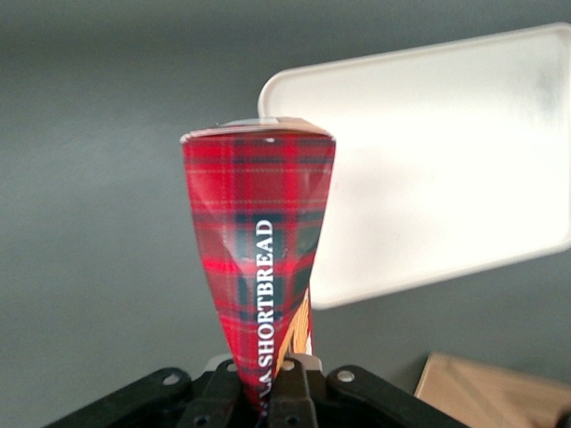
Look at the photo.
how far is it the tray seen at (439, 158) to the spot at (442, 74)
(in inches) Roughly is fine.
4 inches
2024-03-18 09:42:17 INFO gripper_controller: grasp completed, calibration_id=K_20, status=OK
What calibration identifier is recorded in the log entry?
K_20
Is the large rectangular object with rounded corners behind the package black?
No, it is white.
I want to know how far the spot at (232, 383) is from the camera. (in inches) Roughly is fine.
4 inches
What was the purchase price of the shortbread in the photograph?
The photograph does not show what the shortbread cost.
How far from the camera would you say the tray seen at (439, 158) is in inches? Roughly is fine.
16 inches
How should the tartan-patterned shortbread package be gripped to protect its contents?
Gently, without crushing it.
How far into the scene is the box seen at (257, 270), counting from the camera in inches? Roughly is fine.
4 inches
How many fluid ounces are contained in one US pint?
16 US fluid ounces
